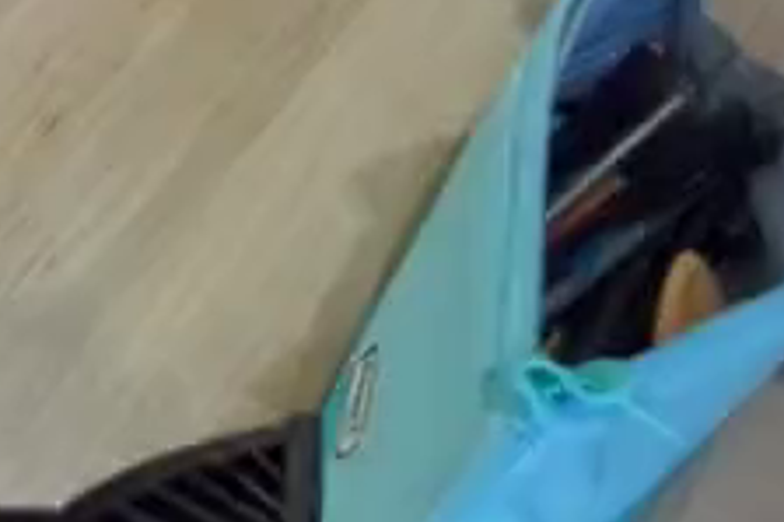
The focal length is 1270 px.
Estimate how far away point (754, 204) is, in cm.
41.9
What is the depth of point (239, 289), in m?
0.40
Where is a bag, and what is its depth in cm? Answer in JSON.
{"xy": [502, 450], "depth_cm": 29.8}
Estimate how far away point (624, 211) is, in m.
0.40
